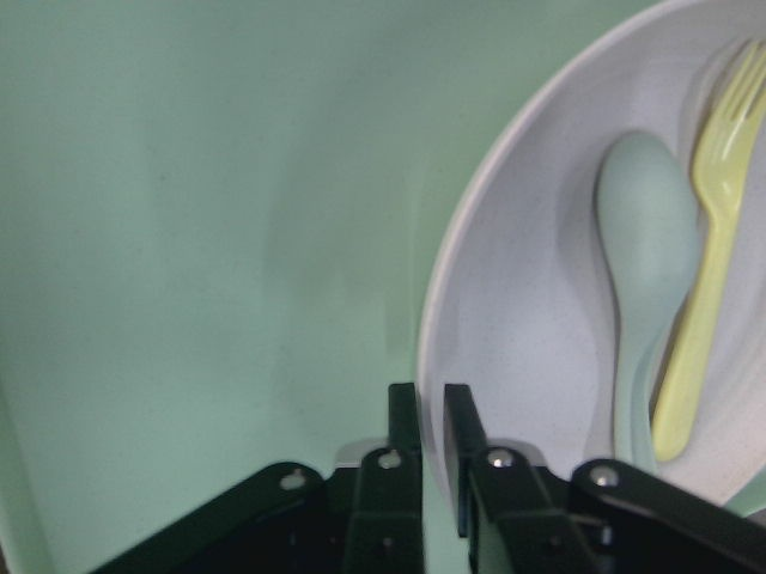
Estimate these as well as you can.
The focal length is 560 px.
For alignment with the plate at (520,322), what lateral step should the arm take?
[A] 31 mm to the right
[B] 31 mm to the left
A
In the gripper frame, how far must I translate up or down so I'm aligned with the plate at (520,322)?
19 mm up
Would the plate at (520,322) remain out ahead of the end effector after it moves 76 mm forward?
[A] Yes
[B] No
B
